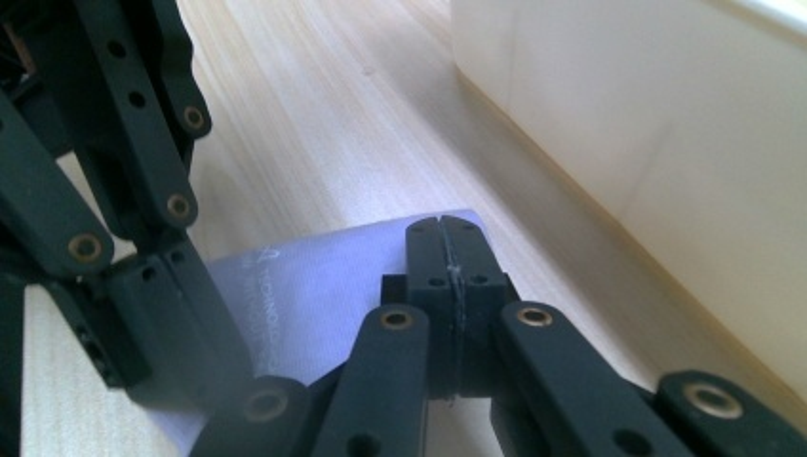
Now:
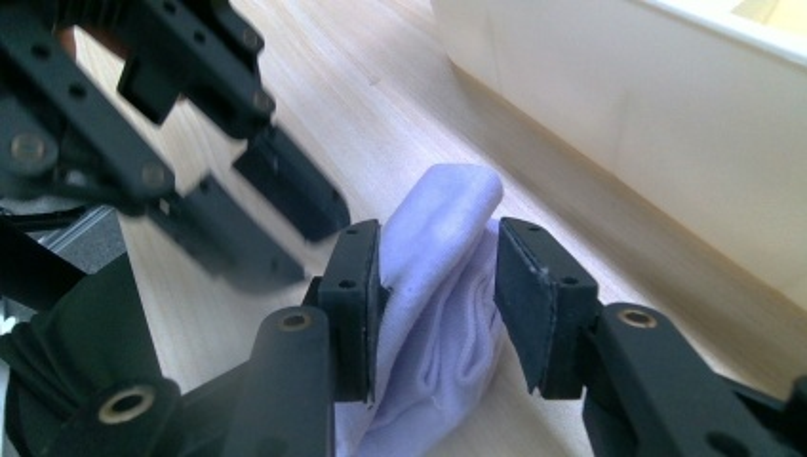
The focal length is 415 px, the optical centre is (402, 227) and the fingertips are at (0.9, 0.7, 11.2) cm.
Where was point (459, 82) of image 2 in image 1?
[461, 92]
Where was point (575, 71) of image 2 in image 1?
[607, 92]
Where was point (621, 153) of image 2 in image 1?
[637, 198]
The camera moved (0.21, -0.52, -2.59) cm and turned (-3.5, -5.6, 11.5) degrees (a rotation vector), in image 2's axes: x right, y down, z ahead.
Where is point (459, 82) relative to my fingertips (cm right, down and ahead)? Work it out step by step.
Same point in image 1: (461, 92)
Lens distortion: small
Without the rotation = (461, 92) rotated by (3.5, 5.6, -11.5) degrees = (473, 47)
Parallax in y = 47 − 82 = -35 px
Pixels from centre = 47 − 227 = -180 px
Depth = (focal length × move down − pixels from centre × move ahead) / parallax = (415 × (-0.52) − (-180) × (-2.59)) / (-35) = (-215.8 − 466.2) / (-35) = -682 / (-35) = 19.5 cm
Right of the camera = (x − centre x) × depth / focal length = (459 − 402) × 19.5 / 415 = 2.7 cm
Down from the camera = (y − centre y) × depth / focal length = (82 − 227) × 19.5 / 415 = -6.8 cm
From the fingertips = (right, down, depth) − fingertips = (2.7, -6.8, 19.5) − (0.9, 0.7, 11.2) = (1.8, -7.5, 8.3) cm
Would the fingertips close on that exact spot? no
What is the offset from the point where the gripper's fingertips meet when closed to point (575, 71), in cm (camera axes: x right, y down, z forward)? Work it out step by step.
Same point in image 1: (607, 92)
Lens distortion: small
Without the rotation = (607, 92) rotated by (3.5, 5.6, -11.5) degrees = (629, 10)
Parallax in y = 10 − 71 = -61 px
Pixels from centre = 10 − 227 = -217 px
Depth = (focal length × move down − pixels from centre × move ahead) / parallax = (415 × (-0.52) − (-217) × (-2.59)) / (-61) = (-215.8 − 562.03) / (-61) = -777.83 / (-61) = 12.8 cm
Right of the camera = (x − centre x) × depth / focal length = (575 − 402) × 12.8 / 415 = 5.3 cm
Down from the camera = (y − centre y) × depth / focal length = (71 − 227) × 12.8 / 415 = -4.8 cm
From the fingertips = (right, down, depth) − fingertips = (5.3, -4.8, 12.8) − (0.9, 0.7, 11.2) = (4.4, -5.5, 1.6) cm
Would the fingertips close on that exact spot? no
